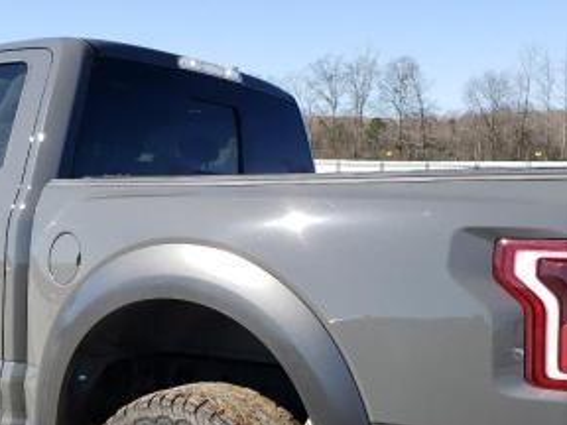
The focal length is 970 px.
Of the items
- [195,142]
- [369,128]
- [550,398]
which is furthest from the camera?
[369,128]

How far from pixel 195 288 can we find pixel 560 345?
40.2 inches

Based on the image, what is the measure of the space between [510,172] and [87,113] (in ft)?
5.65

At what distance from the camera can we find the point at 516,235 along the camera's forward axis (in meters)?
2.33

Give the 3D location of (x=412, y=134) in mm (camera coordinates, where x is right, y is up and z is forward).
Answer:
(6848, 4095, 53537)

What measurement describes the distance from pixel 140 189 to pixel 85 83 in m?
0.71

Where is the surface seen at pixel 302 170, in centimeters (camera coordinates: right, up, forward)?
(9, 20, 483)

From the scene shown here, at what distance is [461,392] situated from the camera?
7.76 feet

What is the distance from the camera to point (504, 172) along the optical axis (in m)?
2.38

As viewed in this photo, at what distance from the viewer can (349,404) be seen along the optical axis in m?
2.50

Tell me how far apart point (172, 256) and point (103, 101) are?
1.01 m

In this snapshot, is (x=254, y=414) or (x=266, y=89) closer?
(x=254, y=414)

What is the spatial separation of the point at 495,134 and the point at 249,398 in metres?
48.6

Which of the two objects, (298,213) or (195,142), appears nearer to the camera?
(298,213)

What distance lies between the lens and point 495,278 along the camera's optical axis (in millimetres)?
2334

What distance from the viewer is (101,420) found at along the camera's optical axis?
3.36 metres

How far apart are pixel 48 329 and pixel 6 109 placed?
93 cm

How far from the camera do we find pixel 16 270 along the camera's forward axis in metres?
3.24

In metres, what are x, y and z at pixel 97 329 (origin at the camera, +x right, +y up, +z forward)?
(-0.59, -0.37, 3.03)

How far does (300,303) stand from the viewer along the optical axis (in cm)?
260

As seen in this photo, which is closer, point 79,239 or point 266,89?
point 79,239

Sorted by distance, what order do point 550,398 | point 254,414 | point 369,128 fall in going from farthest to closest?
point 369,128 > point 254,414 > point 550,398

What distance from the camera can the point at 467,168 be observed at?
254 centimetres
